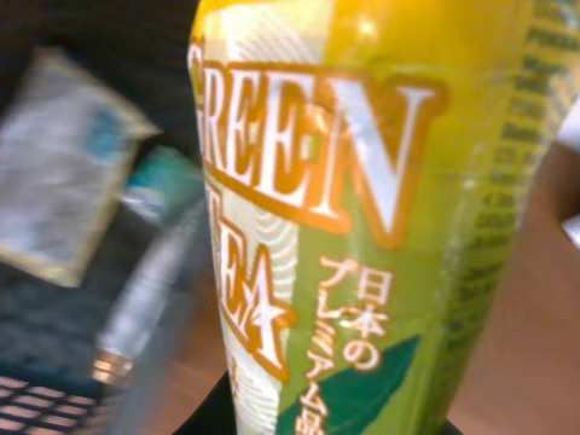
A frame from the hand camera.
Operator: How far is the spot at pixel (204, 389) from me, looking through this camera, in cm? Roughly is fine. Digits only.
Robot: 45
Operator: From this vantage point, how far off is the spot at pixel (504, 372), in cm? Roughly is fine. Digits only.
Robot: 50
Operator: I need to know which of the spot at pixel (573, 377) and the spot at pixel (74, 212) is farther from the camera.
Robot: spot at pixel (573, 377)
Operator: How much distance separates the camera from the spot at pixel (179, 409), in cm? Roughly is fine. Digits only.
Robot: 45
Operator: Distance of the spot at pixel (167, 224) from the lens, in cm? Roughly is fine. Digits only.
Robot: 43
